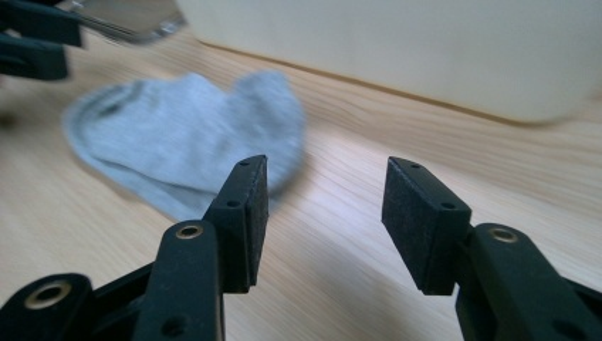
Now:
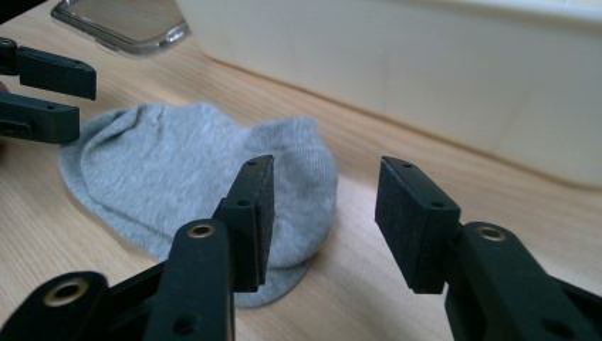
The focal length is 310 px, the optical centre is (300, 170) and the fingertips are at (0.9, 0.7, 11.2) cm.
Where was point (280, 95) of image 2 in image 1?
[265, 70]
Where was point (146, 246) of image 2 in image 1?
[140, 191]
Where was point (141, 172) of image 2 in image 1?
[137, 133]
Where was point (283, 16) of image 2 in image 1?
out of view
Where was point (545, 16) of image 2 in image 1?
out of view
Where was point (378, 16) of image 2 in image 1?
out of view
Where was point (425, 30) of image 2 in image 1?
out of view
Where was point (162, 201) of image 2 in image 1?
[155, 153]
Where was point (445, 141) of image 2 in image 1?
[407, 96]
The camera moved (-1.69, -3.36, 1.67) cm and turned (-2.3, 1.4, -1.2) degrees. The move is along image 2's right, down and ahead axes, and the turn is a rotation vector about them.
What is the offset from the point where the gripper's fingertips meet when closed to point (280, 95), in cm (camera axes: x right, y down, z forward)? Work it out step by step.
In image 1: (265, 70)
Lens distortion: small
Corrected for the turn = (265, 70) rotated by (2.3, -1.4, 1.2) degrees = (259, 55)
Disparity in y = 55 - 95 = -40 px
Pixels from centre = 55 - 170 = -115 px
Depth = (focal length · move down - pixels from centre · move ahead) / disparity = (310 · (-3.36) - (-115) · 1.67) / (-40) = (-1041.6 - (-192.05)) / (-40) = -849.55 / (-40) = 21.2 cm
Right of the camera = (x - centre x) · depth / focal length = (280 - 300) · 21.2 / 310 = -1.4 cm
Down from the camera = (y - centre y) · depth / focal length = (95 - 170) · 21.2 / 310 = -5.1 cm
From the fingertips = (right, down, depth) - fingertips = (-1.4, -5.1, 21.2) - (0.9, 0.7, 11.2) = (-2.3, -5.8, 10.0) cm
Between the fingers? no
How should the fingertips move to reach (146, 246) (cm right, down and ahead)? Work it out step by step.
In image 1: (140, 191)
Lens distortion: small
Corrected for the turn = (140, 191) rotated by (2.3, -1.4, 1.2) degrees = (130, 175)
Disparity in y = 175 - 246 = -71 px
Pixels from centre = 175 - 170 = 5 px
Depth = (focal length · move down - pixels from centre · move ahead) / disparity = (310 · (-3.36) - 5 · 1.67) / (-71) = (-1041.6 - 8.35) / (-71) = -1049.95 / (-71) = 14.8 cm
Right of the camera = (x - centre x) · depth / focal length = (146 - 300) · 14.8 / 310 = -7.4 cm
Down from the camera = (y - centre y) · depth / focal length = (246 - 170) · 14.8 / 310 = 3.6 cm
From the fingertips = (right, down, depth) - fingertips = (-7.4, 3.6, 14.8) - (0.9, 0.7, 11.2) = (-8.3, 2.9, 3.6) cm
Between the fingers? no
